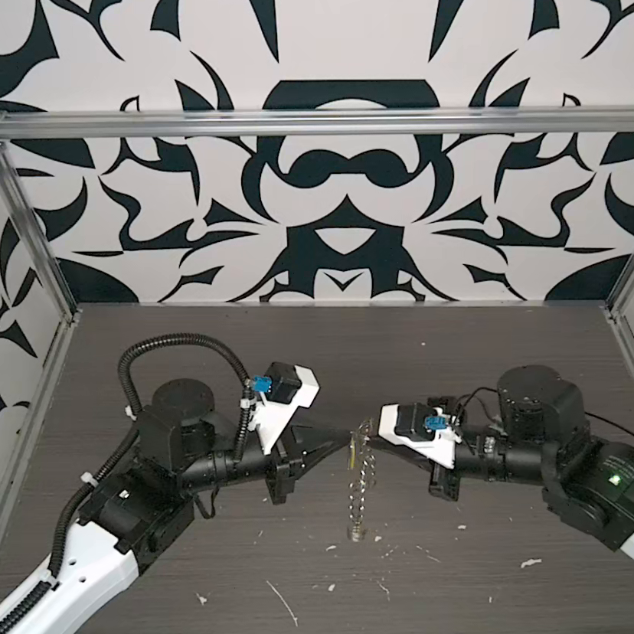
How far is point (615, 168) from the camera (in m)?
1.033
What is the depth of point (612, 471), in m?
0.503
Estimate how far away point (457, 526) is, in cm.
92.4
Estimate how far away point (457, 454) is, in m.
0.581
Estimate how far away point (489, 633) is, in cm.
82.9
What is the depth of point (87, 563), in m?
0.484
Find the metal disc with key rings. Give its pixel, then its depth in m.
(361, 475), 0.650 m
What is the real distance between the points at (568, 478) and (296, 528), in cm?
49.8
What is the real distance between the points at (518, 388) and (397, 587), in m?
0.474
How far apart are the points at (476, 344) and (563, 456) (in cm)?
70.1
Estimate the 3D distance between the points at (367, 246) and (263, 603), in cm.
68.4
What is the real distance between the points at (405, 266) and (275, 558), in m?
0.643
